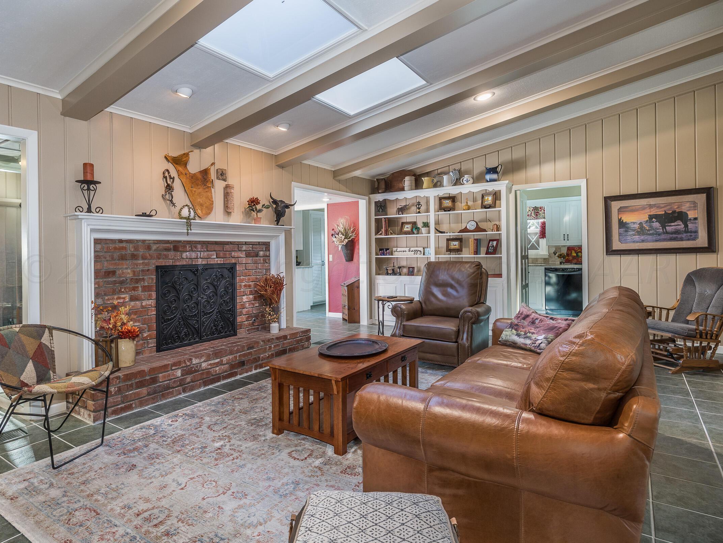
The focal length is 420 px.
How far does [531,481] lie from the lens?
4.38 feet

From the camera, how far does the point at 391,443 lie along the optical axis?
62.9 inches

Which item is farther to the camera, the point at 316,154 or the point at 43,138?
the point at 316,154

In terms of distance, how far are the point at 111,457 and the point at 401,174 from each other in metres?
5.55

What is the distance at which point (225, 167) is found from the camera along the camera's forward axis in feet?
14.7

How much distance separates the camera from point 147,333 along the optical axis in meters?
3.71

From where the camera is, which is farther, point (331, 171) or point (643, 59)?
point (331, 171)

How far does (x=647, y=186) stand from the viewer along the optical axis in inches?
206

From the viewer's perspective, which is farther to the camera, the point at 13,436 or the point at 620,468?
the point at 13,436

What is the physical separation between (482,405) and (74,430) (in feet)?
9.03

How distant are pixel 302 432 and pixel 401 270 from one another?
4599 millimetres

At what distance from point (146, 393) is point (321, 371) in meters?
1.67

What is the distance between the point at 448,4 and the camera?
98.3 inches

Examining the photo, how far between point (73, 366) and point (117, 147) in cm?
187

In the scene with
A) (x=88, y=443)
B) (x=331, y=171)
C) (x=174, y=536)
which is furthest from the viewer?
(x=331, y=171)

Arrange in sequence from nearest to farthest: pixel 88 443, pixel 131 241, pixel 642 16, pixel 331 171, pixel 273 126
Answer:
1. pixel 88 443
2. pixel 642 16
3. pixel 131 241
4. pixel 273 126
5. pixel 331 171

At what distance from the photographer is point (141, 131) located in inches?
147

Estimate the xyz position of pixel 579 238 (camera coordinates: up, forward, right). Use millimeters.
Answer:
(632, 8072, 4096)

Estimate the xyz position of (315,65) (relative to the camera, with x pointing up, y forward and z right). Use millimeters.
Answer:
(1546, 3127, -348)

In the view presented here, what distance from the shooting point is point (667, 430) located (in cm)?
279

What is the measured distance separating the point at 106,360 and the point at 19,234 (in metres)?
1.19

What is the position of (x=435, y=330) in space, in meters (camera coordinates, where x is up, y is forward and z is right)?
(-0.58, 4.16, 0.72)

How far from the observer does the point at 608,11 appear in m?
3.02
